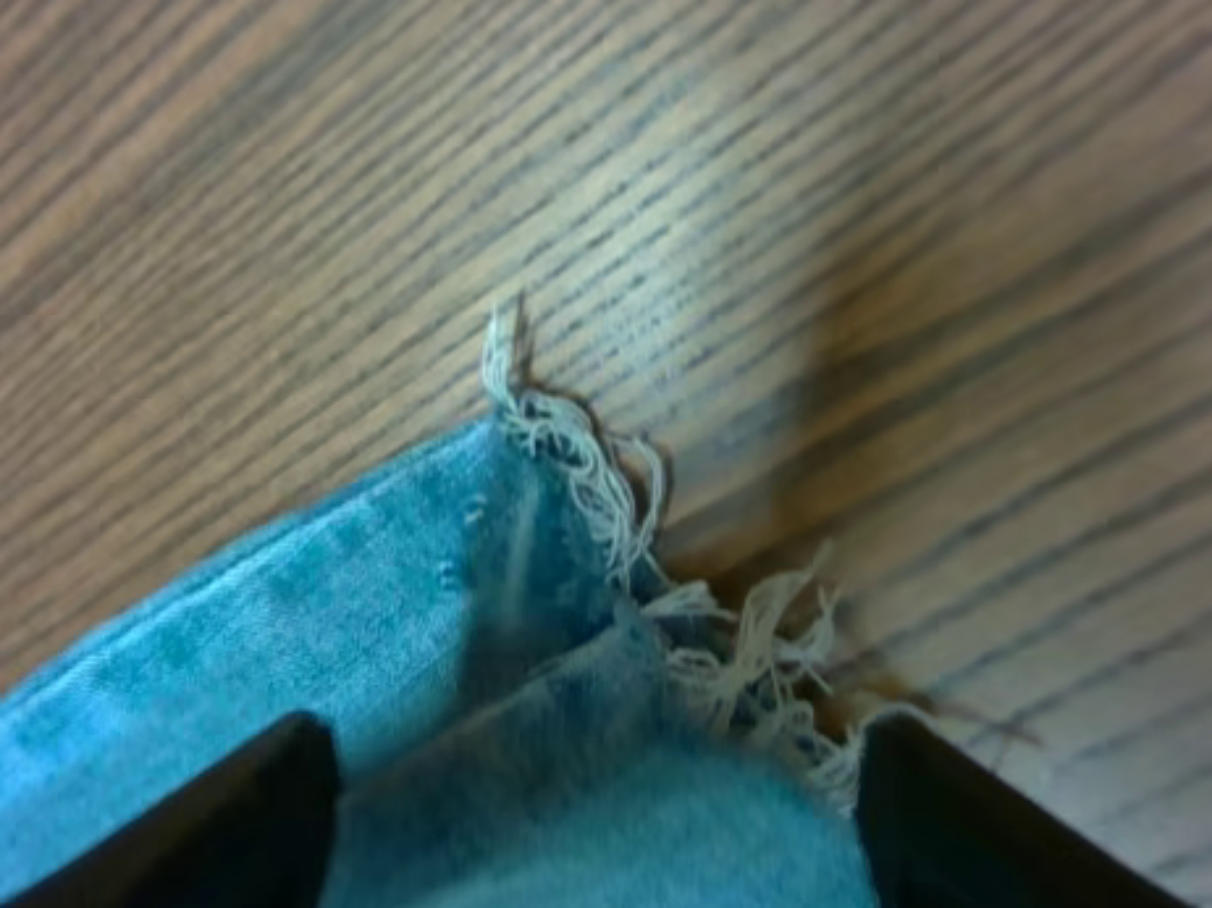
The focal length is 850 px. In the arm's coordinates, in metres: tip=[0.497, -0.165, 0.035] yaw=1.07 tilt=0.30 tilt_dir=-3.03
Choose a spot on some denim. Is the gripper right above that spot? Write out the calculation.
Denim: at (421, 610)
Spot straight below the gripper: (636, 635)
Error right in the picture ≈ -0.034 m
Error up in the picture ≈ 0.002 m
Picture right, in the arm's axes = (cos(yaw), sin(yaw)) = (cos(1.07), sin(1.07)) = (0.480, 0.877)
Picture up, in the arm's axes = (-sin(yaw), cos(yaw)) = (-0.877, 0.480)
Move = error right · picture right + error up · picture up = -0.034 · (0.480, 0.877) + 0.002 · (-0.877, 0.480) = (-0.018, -0.029) m
New position = tip + move = (0.497, -0.165) + (-0.018, -0.029) = (0.479, -0.194) m
Distance to move = √((-0.018)² + (-0.029)²) = 0.034 m
Lined up (within 0.02 m)? 0.034 ≥ 0.02, so no
